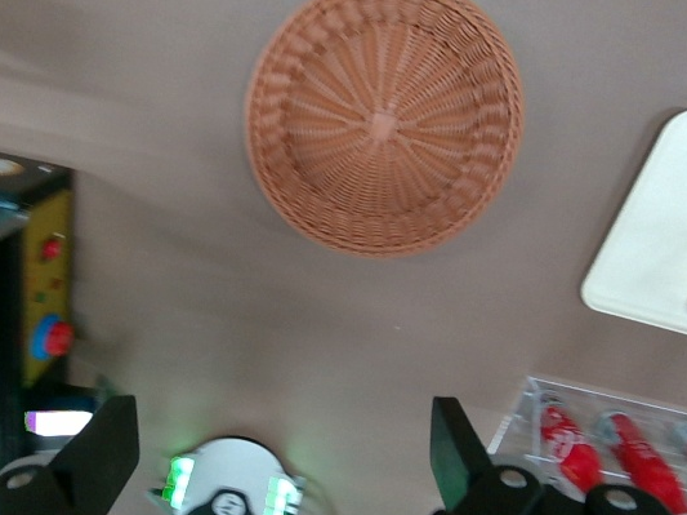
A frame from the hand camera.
Is the gap between the camera and point (186, 81) smaller than 0.3 m? Return JSON.
=> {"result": false}
How far away does point (615, 313) sit from the point where this was shot, in m? No need to be exact. Return JSON.
=> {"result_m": 0.67}
What is the distance between the camera and point (30, 350), in m? No need to be exact. Return JSON.
=> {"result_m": 0.58}
Can you tell how far point (516, 223) is from the camera, in m? No need to be exact. Return JSON.
=> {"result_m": 0.63}
how far point (516, 223) from point (30, 350)
Report lengths in m. No need to be exact. Return JSON.
=> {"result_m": 0.61}
So how far is point (186, 81) from point (72, 225), in m? No need to be exact. Return JSON.
=> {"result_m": 0.24}
How far into the scene is point (38, 400), counting from the camera, in m? No need to be exact. Return JSON.
=> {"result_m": 0.63}
